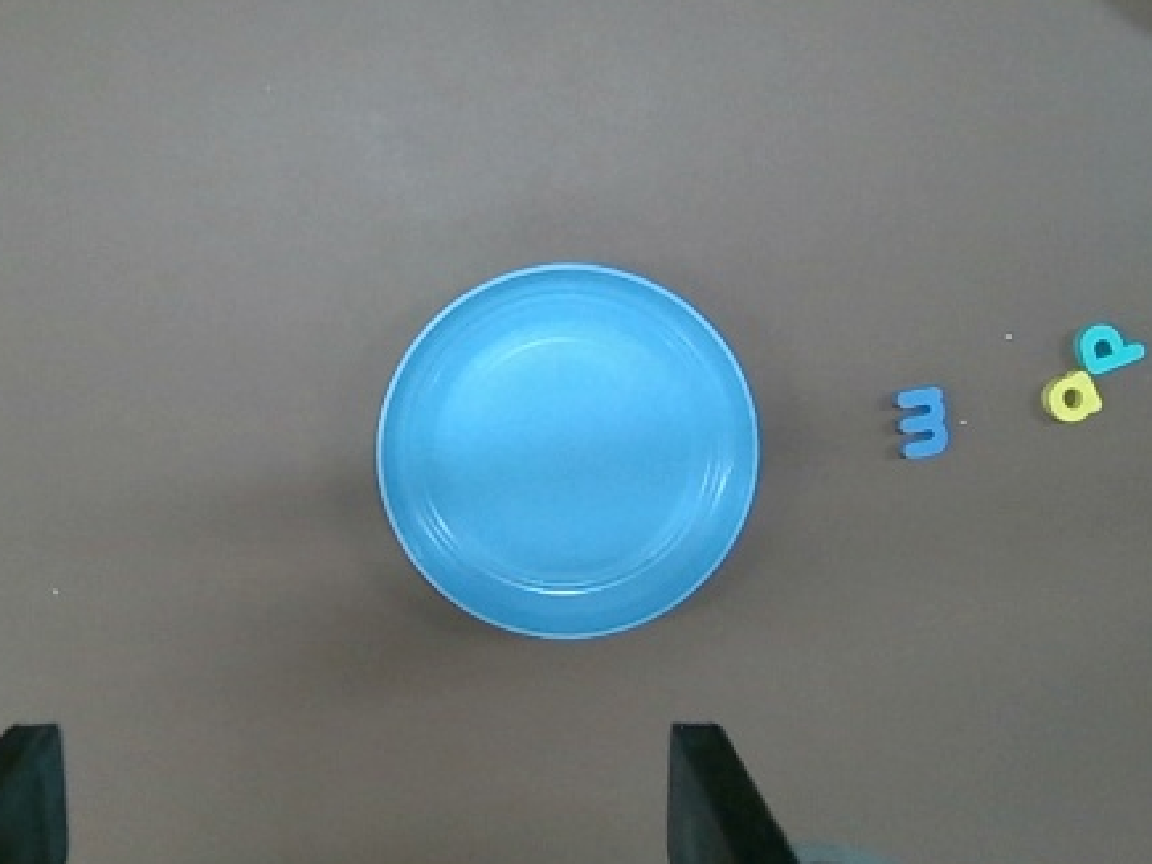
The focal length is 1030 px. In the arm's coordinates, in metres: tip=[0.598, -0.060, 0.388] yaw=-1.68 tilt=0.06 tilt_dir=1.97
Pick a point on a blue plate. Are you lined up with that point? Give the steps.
Blue plate: at (570, 414)
Where the gripper would land: (451, 392)
Error right in the picture ≈ 0.063 m
Error up in the picture ≈ -0.014 m
Picture right, in the arm's axes = (cos(yaw), sin(yaw)) = (cos(-1.68), sin(-1.68)) = (-0.109, -0.994)
Picture up, in the arm's axes = (-sin(yaw), cos(yaw)) = (0.994, -0.109)
Move = error right × picture right + error up × picture up = 0.063 × (-0.109, -0.994) + (-0.014) × (0.994, -0.109) = (-0.021, -0.061) m
Target = tip + move = (0.598, -0.060) + (-0.021, -0.061) = (0.577, -0.121) m
Length of the move = √((-0.021)² + (-0.061)²) = 0.065 m
Lined up (within 0.02 m)? 0.065 ≥ 0.02, so no
